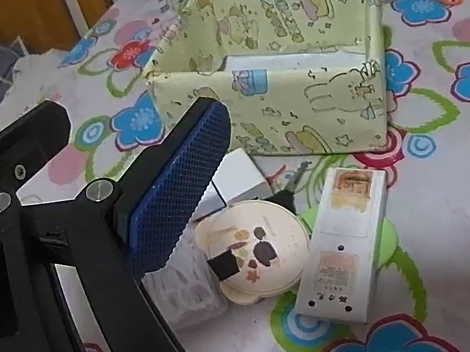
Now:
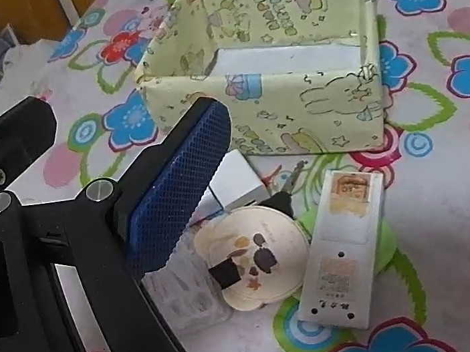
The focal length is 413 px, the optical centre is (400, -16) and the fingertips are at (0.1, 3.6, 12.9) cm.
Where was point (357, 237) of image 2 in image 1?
[358, 231]
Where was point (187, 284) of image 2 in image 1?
[186, 277]
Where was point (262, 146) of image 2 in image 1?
[266, 145]
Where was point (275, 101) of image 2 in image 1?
[280, 97]
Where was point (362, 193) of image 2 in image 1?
[364, 189]
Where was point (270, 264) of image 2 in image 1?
[269, 257]
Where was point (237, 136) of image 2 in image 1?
[241, 134]
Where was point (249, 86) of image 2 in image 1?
[255, 81]
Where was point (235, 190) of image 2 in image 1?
[238, 186]
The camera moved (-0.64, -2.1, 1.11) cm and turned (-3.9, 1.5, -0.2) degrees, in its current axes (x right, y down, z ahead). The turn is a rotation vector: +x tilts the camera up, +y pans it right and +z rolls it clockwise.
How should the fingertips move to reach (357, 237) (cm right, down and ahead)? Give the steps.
In image 1: (358, 231)
Lens distortion: too large to triangulate
Depth ≈ 23.7 cm
Right of the camera ≈ -2.8 cm
Down from the camera ≈ 16.8 cm
Offset = (right, down, depth) − fingertips = (-2.8, 16.8, 23.7) − (0.1, 3.6, 12.9) = (-2.9, 13.2, 10.8) cm
If I closed now, would that point be between the fingertips? no
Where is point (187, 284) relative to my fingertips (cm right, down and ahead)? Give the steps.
In image 1: (186, 277)
Lens distortion: too large to triangulate
Depth ≈ 20.0 cm
Right of the camera ≈ -14.8 cm
Down from the camera ≈ 20.8 cm
Offset = (right, down, depth) − fingertips = (-14.8, 20.8, 20.0) − (0.1, 3.6, 12.9) = (-14.9, 17.2, 7.1) cm
If I closed now, would that point be between the fingertips? no
